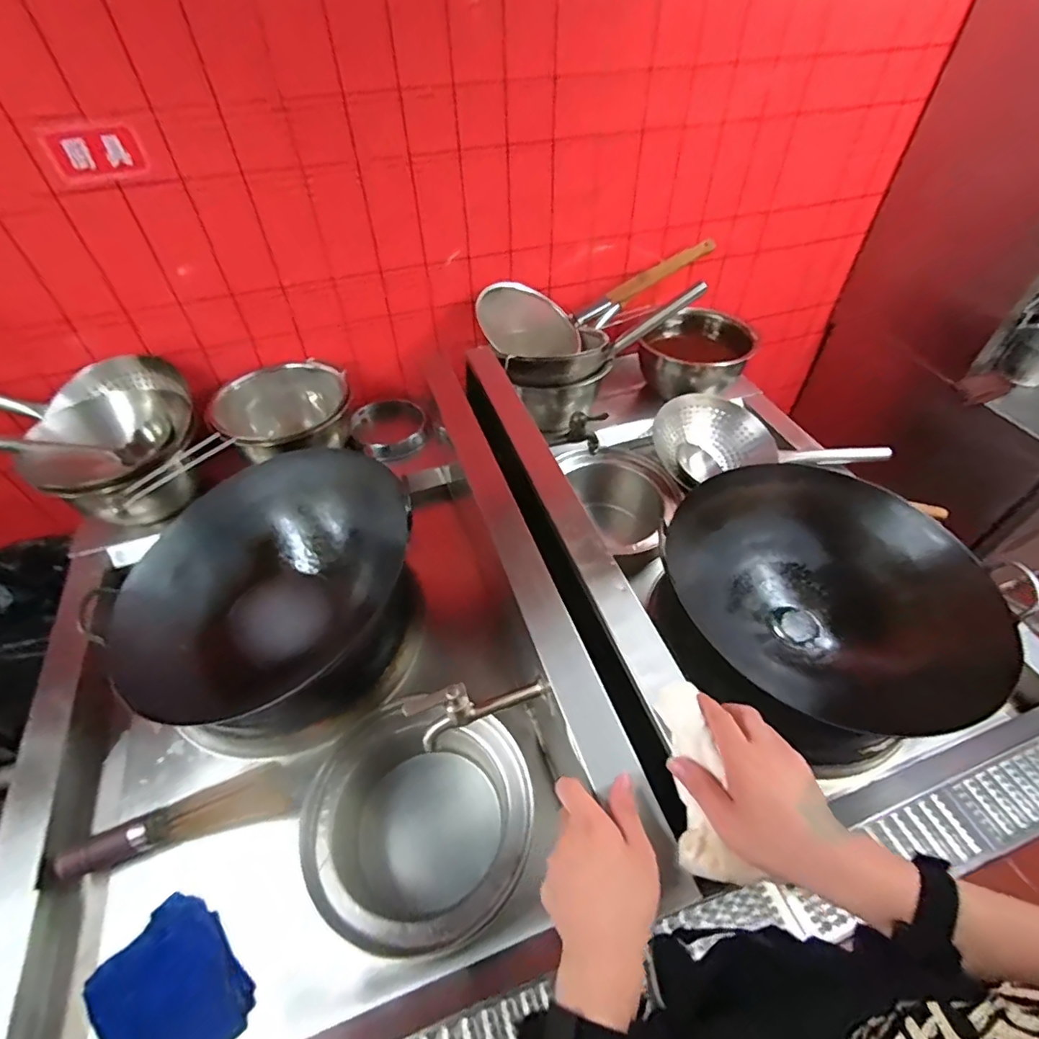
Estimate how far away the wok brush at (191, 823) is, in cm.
74.3
